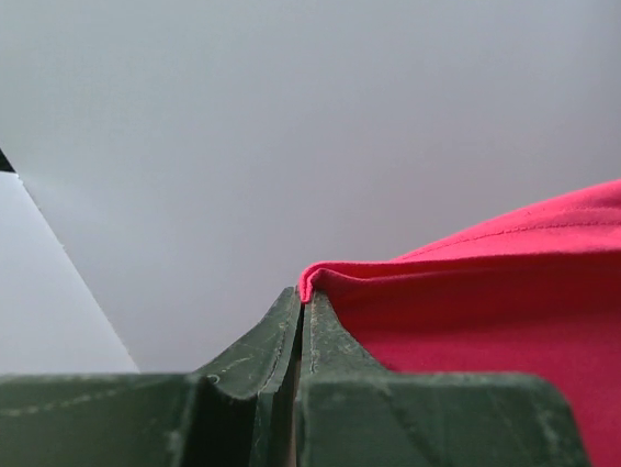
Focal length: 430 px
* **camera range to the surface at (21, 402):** 3.3 cm
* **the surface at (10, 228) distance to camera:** 64.1 cm
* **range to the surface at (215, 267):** 70.3 cm
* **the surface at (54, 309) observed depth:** 63.5 cm
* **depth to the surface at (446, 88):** 70.8 cm
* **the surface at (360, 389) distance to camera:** 3.2 cm
